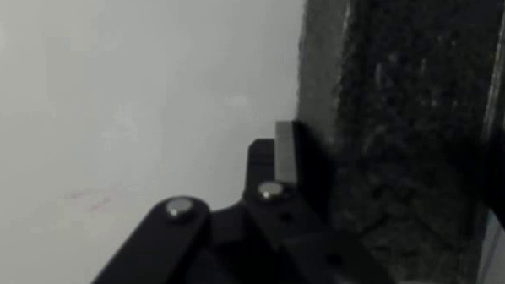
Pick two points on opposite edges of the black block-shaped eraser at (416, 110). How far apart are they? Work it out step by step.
Real size ≈ 5.2 cm
Edge pixels: (297, 90), (499, 125)
Apparent size = √((499 - 297)² + (125 - 90)²) = 205 px
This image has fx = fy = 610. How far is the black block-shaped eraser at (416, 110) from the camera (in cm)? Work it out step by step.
Distance from the camera = focal length · real size / apparent size = 610 · 5.2 / 205 = 15.5 cm
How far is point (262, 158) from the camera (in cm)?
14.6
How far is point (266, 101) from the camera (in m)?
0.198
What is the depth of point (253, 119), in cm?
19.8
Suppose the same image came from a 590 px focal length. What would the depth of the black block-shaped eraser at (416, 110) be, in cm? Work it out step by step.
Distance from the camera = focal length · real size / apparent size = 590 · 5.2 / 205 = 15.0 cm
